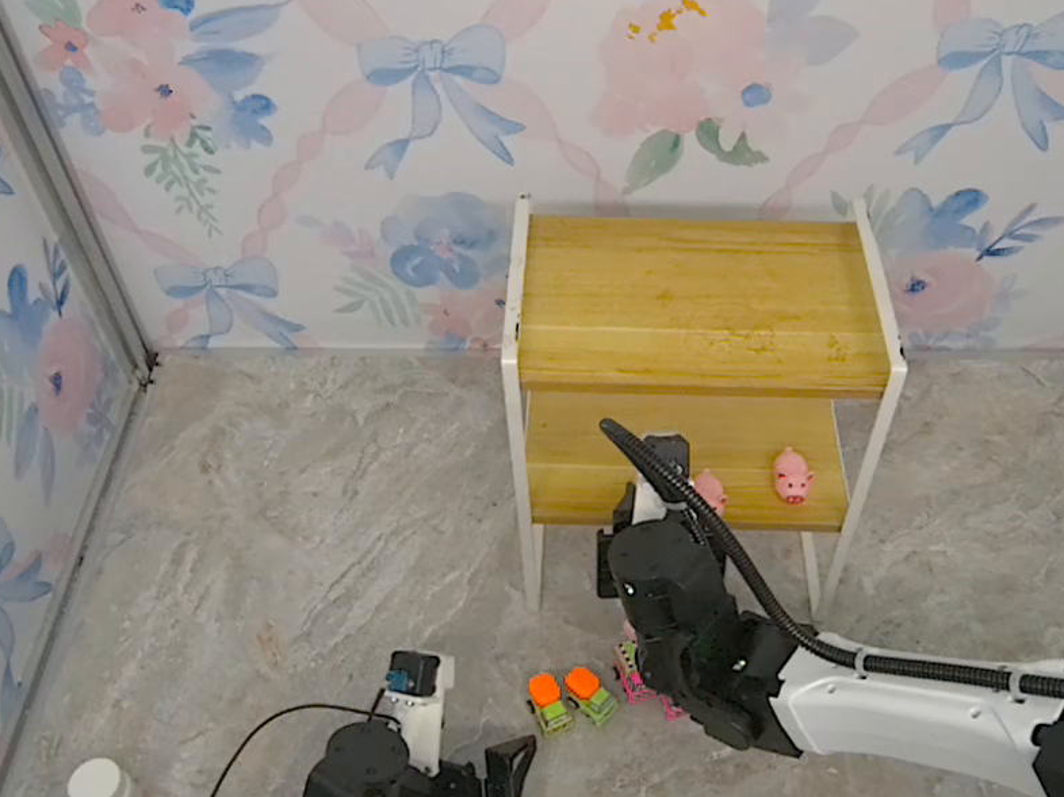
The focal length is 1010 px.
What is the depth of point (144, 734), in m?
0.932
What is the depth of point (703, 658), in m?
0.673
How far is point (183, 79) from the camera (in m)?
0.980
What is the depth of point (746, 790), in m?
0.897
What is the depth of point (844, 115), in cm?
101.3
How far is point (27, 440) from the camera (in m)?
1.040
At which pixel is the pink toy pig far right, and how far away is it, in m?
(793, 472), 0.882 m
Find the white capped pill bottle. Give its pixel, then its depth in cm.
(102, 788), 81.9 cm
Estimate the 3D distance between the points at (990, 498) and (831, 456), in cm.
28.2
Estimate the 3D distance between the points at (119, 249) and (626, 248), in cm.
63.0
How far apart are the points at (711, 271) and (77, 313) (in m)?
0.740
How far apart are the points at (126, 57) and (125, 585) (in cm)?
51.6
